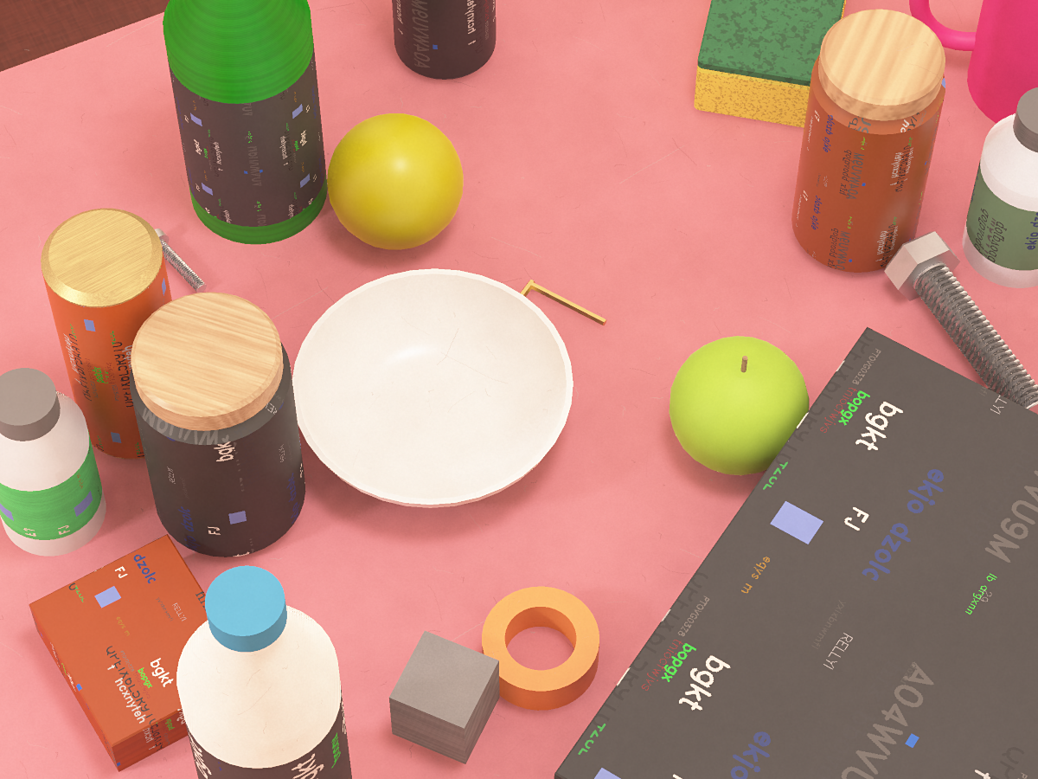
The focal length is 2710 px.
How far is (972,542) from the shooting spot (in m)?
1.194

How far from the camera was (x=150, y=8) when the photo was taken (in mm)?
2458

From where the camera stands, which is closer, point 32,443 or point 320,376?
point 32,443

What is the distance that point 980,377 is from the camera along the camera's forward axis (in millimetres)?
1291

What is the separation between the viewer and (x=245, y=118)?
4.148 feet

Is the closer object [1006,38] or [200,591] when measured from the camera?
[200,591]

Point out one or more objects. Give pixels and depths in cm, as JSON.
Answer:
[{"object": "hex key", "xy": [561, 301], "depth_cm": 132.6}]

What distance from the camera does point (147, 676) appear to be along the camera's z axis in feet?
3.895

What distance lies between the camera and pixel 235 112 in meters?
1.261

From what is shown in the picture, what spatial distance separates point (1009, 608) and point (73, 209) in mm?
509

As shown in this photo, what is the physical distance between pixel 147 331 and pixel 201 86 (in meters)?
0.141

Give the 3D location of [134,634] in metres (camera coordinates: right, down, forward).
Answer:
(-0.170, 0.109, 1.198)

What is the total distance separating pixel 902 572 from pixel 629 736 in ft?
0.475

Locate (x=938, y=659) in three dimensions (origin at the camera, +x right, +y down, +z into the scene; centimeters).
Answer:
(18.0, 11.6, 116.3)

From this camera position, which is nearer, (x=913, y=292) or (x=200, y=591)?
(x=200, y=591)

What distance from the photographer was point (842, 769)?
3.723ft

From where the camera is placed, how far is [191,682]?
1050 mm

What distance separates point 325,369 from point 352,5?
0.243 meters
